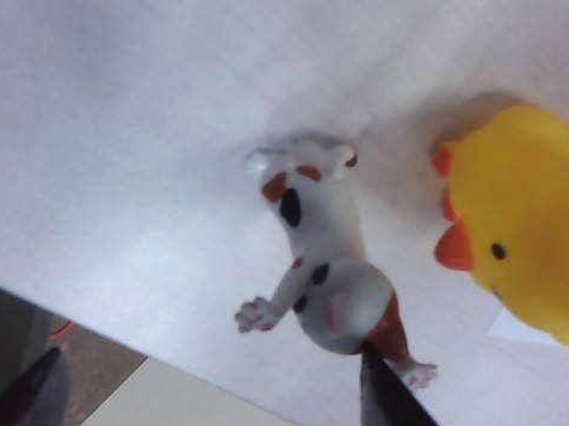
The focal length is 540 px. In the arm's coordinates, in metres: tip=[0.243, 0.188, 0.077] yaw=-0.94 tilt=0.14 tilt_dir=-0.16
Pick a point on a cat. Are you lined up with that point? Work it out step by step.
Cat: pixel (325, 263)
Where the gripper would land: (220, 204)
Offset right in the picture ≈ 0.021 m
Offset up in the picture ≈ 0.008 m (measured in the arm's xy plane; from this camera angle, the point appears below the landing spot)
Picture right, in the arm's axes = (cos(yaw), sin(yaw)) = (cos(-0.94), sin(-0.94)) = (0.590, -0.808)
Picture up, in the arm's axes = (-sin(yaw), cos(yaw)) = (0.808, 0.590)
Move = offset right × picture right + offset up × picture up = 0.021 × (0.590, -0.808) + 0.008 × (0.808, 0.590) = (0.019, -0.012) m
Target = tip + move = (0.243, 0.188) + (0.019, -0.012) = (0.262, 0.176) m
Distance to move = √(0.019² + (-0.012)²) = 0.022 m
Lined up (within 0.02 m)? 0.022 ≥ 0.02, so no
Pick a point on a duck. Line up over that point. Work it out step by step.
Duck: pixel (549, 227)
Where the gripper would land: (220, 204)
Offset right in the picture ≈ 0.065 m
Offset up in the picture ≈ 0.014 m (measured in the arm's xy plane; from this camera angle, the point appears below the landing spot)
Picture right, in the arm's axes = (cos(yaw), sin(yaw)) = (cos(-0.94), sin(-0.94)) = (0.590, -0.808)
Picture up, in the arm's axes = (-sin(yaw), cos(yaw)) = (0.808, 0.590)
Move = offset right × picture right + offset up × picture up = 0.065 × (0.590, -0.808) + 0.014 × (0.808, 0.590) = (0.050, -0.044) m
Target = tip + move = (0.243, 0.188) + (0.050, -0.044) = (0.293, 0.144) m
Distance to move = √(0.050² + (-0.044)²) = 0.067 m
Already lined up (within 0.02 m)? 0.067 ≥ 0.02, so no
